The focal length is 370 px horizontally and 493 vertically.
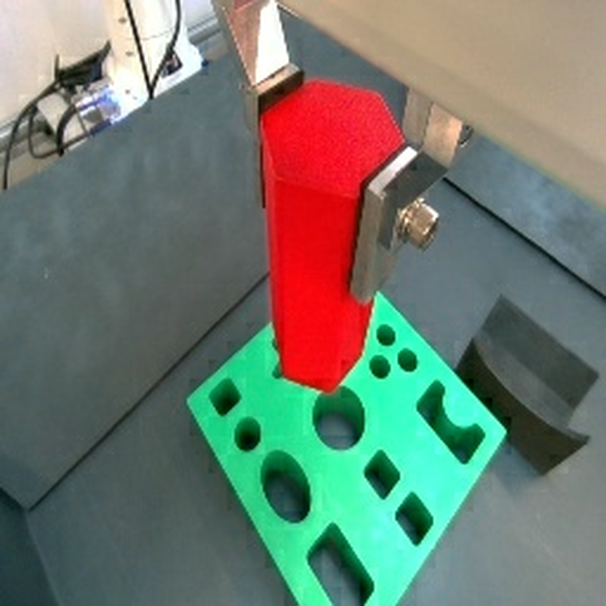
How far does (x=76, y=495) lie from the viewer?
0.382m

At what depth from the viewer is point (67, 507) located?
377mm

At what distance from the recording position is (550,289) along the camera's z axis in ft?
1.668

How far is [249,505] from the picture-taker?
1.090 feet

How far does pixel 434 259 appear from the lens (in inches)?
20.95

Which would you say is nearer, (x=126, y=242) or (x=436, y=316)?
(x=126, y=242)

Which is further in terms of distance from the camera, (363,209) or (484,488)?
(484,488)

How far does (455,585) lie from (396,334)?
0.192 meters

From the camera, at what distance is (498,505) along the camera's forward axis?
1.255ft

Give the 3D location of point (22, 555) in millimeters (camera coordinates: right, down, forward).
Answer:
(-255, 175, 343)

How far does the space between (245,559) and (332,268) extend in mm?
307

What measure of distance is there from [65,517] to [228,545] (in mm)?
169

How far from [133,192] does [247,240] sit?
0.149 metres

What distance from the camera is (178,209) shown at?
1.430 ft

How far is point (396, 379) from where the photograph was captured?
39.1cm

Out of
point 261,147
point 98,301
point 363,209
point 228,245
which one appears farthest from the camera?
point 228,245

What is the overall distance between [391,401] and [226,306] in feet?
0.749

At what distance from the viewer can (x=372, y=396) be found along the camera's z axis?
1.254ft

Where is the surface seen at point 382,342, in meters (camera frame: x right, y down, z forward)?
(0.101, 0.032, 0.435)

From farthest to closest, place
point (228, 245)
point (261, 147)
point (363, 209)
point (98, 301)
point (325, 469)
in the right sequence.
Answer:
point (228, 245) > point (98, 301) > point (325, 469) > point (261, 147) > point (363, 209)

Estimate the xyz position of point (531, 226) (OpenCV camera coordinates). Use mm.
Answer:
(360, -91, 561)

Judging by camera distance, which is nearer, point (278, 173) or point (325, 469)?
point (278, 173)

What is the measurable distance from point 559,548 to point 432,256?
0.969 ft
